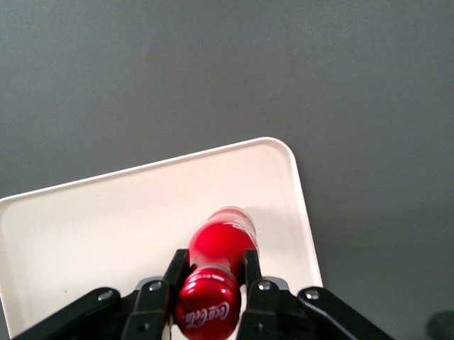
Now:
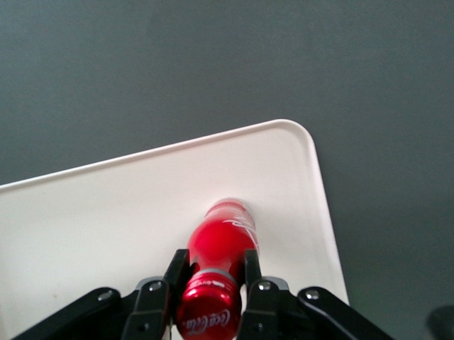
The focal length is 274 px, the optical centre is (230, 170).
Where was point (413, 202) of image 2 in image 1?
[386, 210]
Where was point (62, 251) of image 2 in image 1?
[72, 251]
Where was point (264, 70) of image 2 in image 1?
[251, 92]
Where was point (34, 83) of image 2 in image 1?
[47, 103]
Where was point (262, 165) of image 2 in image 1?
[249, 177]
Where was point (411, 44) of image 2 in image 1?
[385, 68]
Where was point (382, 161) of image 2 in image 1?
[358, 174]
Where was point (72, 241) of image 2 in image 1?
[81, 244]
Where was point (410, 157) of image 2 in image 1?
[383, 170]
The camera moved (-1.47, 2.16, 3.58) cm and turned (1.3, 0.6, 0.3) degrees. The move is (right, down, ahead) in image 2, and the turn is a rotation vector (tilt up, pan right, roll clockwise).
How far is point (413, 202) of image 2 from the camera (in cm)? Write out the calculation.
In image 1: (386, 210)
Lens distortion: small
With the camera's turn undone = (386, 210) rotated by (-1.3, -0.6, -0.3) degrees = (383, 215)
Shift in x = 383 − 413 = -30 px
Pixels from centre = 383 − 230 = 153 px
Depth = (focal length × move right − pixels from centre × move ahead) / shift = (274 × (-1.47) − 153 × 3.58) / (-30) = (-402.78 − 547.74) / (-30) = -950.52 / (-30) = 31.7 cm
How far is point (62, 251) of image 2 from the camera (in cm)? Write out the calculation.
In image 1: (72, 251)
Lens distortion: small
With the camera's turn undone = (72, 251) rotated by (-1.3, -0.6, -0.3) degrees = (67, 259)
Shift in y = 259 − 251 = 8 px, too small to triangulate
Depth ≈ 29.7 cm
